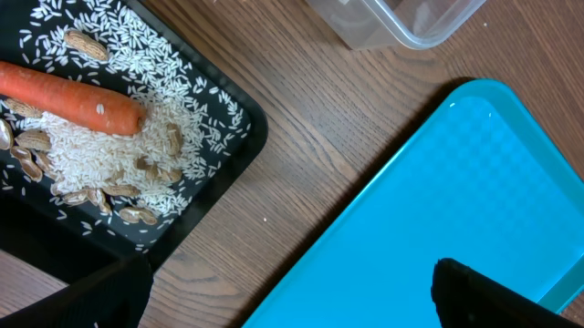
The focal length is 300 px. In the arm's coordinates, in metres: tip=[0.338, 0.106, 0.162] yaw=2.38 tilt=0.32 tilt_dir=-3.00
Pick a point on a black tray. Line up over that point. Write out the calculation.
Black tray: pixel (43, 240)
Going straight down, the gripper lands at: (253, 163)
Error right in the picture ≈ -0.160 m
Error up in the picture ≈ -0.051 m
Picture right, in the arm's axes = (cos(yaw), sin(yaw)) = (cos(2.38), sin(2.38)) = (-0.724, 0.690)
Picture up, in the arm's axes = (-sin(yaw), cos(yaw)) = (-0.690, -0.724)
Move = error right × picture right + error up × picture up = -0.160 × (-0.724, 0.690) + (-0.051) × (-0.690, -0.724) = (0.151, -0.073) m
Goal = tip + move = (0.338, 0.106) + (0.151, -0.073) = (0.489, 0.033) m
Length of the move = √(0.151² + (-0.073)²) = 0.168 m
Already lined up (within 0.02 m)? 0.168 ≥ 0.02, so no
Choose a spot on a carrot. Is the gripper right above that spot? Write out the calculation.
Carrot: pixel (76, 100)
Going straight down, the gripper lands at: (253, 163)
Error right in the picture ≈ -0.119 m
Error up in the picture ≈ 0.052 m
Picture right, in the arm's axes = (cos(yaw), sin(yaw)) = (cos(2.38), sin(2.38)) = (-0.724, 0.690)
Picture up, in the arm's axes = (-sin(yaw), cos(yaw)) = (-0.690, -0.724)
Move = error right × picture right + error up × picture up = -0.119 × (-0.724, 0.690) + 0.052 × (-0.690, -0.724) = (0.050, -0.120) m
Goal = tip + move = (0.338, 0.106) + (0.050, -0.120) = (0.388, -0.014) m
Length of the move = √(0.050² + (-0.120)²) = 0.130 m
Lined up (within 0.02 m)? 0.130 ≥ 0.02, so no
